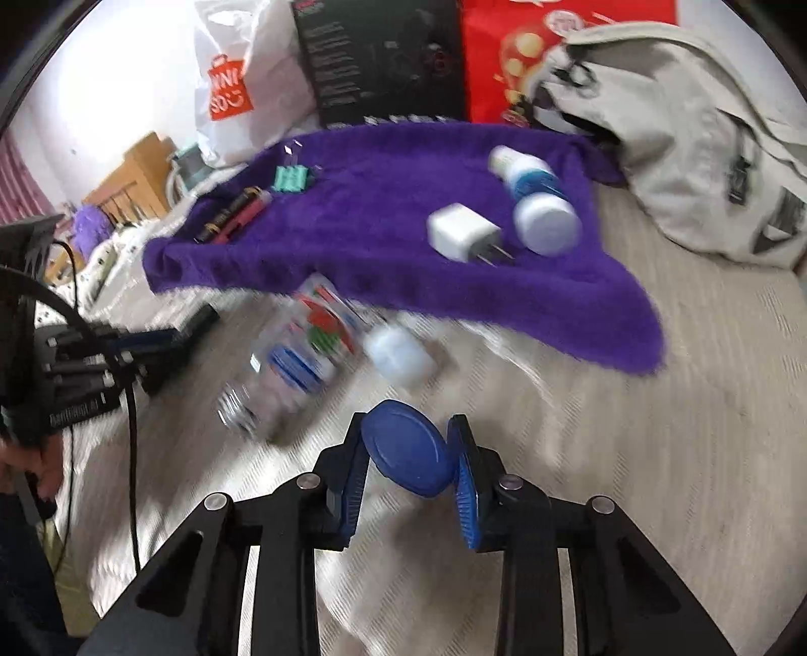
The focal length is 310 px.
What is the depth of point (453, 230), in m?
0.158
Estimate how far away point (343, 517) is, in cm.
6.7
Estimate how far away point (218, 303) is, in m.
0.200
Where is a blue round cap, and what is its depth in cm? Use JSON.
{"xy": [407, 454], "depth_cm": 9.0}
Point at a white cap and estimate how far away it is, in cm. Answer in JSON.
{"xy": [399, 353], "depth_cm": 13.0}
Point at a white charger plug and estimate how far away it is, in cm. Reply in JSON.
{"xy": [462, 232], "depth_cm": 15.5}
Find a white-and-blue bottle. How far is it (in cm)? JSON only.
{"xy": [535, 197], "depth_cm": 15.3}
